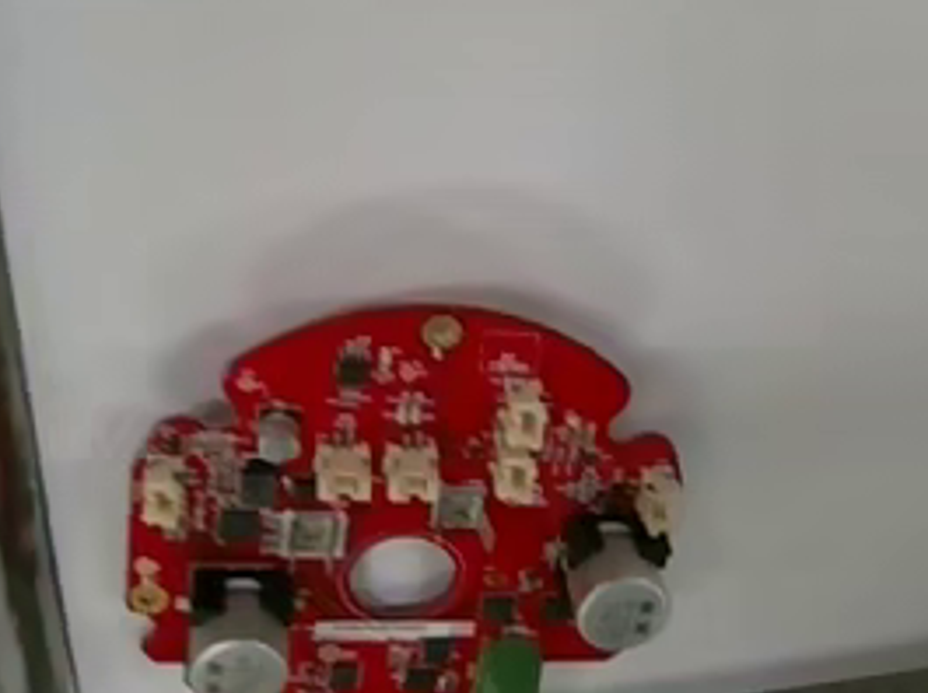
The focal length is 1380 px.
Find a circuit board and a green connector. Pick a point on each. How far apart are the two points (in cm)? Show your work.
Circuit board: at (383, 519), depth ≈ 22.7 cm
Green connector: at (506, 680), depth ≈ 23.7 cm
Offset in the image plane ≈ 3.6 cm
Depth offset = 23.7 - 22.7 = 1.0 cm
Straight-line distance = sqrt(offset in the image plane^2 + depth offset^2) = sqrt(3.6^2 + 1.0^2) = 3.7 cm
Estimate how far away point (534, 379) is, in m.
0.219
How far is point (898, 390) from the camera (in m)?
0.249
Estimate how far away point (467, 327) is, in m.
0.213
